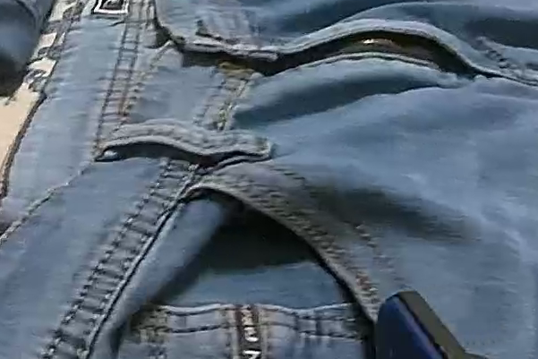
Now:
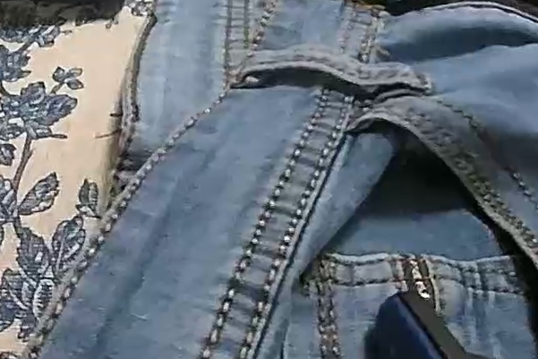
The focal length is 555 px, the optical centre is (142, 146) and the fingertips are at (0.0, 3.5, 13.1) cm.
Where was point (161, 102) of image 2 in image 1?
[32, 176]
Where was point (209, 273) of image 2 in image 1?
[40, 325]
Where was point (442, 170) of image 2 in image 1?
[280, 227]
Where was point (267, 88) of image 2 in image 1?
[121, 160]
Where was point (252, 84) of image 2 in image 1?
[109, 157]
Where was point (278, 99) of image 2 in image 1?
[127, 171]
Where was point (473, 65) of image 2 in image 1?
[336, 120]
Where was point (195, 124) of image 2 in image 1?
[50, 198]
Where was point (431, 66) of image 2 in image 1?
[293, 125]
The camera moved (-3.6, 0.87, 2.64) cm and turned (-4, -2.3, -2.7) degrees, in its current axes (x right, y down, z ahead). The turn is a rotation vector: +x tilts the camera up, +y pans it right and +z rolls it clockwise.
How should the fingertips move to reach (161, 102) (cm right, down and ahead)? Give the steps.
In image 1: (32, 176)
Lens distortion: small
Corrected for the turn = (32, 176) rotated by (4, 2.3, 2.7) degrees = (55, 133)
Parallax in x = 55 − 161 = -106 px
Pixels from centre = 55 − 142 = -87 px
Depth = (focal length × move right − pixels from centre × move ahead) ÷ parallax = (555 × (-3.6) − (-87) × 2.64) ÷ (-106) = (-1998 − (-229.68)) ÷ (-106) = -1768.32 ÷ (-106) = 16.7 cm
Right of the camera = (x − centre x) × depth ÷ focal length = (161 − 142) × 16.7 ÷ 555 = 0.6 cm
Down from the camera = (y − centre y) × depth ÷ focal length = (102 − 146) × 16.7 ÷ 555 = -1.3 cm
Offset = (right, down, depth) − fingertips = (0.6, -1.3, 16.7) − (0.0, 3.5, 13.1) = (0.6, -4.8, 3.6) cm
If I closed now, would that point be between the fingertips? no
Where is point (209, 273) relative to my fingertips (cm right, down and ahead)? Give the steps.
In image 1: (40, 325)
Lens distortion: small
Corrected for the turn = (40, 325) rotated by (4, 2.3, 2.7) degrees = (57, 278)
Parallax in x = 57 − 209 = -152 px
Pixels from centre = 57 − 142 = -85 px
Depth = (focal length × move right − pixels from centre × move ahead) ÷ parallax = (555 × (-3.6) − (-85) × 2.64) ÷ (-152) = (-1998 − (-224.4)) ÷ (-152) = -1773.6 ÷ (-152) = 11.7 cm
Right of the camera ≈ 1.5 cm
Down from the camera ≈ 2.8 cm
Offset = (right, down, depth) − fingertips = (1.5, 2.8, 11.7) − (0.0, 3.5, 13.1) = (1.5, -0.7, -1.4) cm
If I closed now, would that point be between the fingertips? maybe
